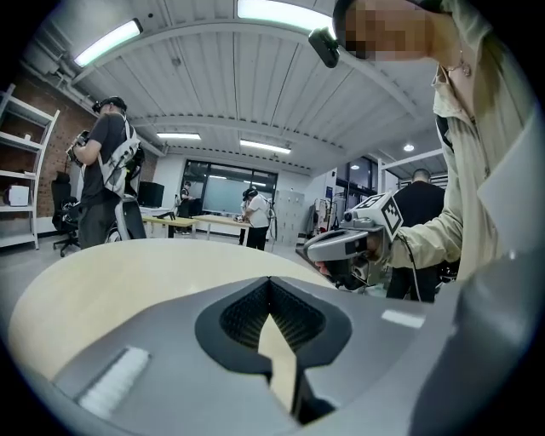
Q: The point at (319, 161): more than 6 feet from the lens or not? True or false?
A: True.
Q: The point at (324, 169): more than 9.9 feet from the lens or not? True or false?
A: True.
Q: The point at (282, 147): more than 4 feet from the lens or not? True or false?
A: True.
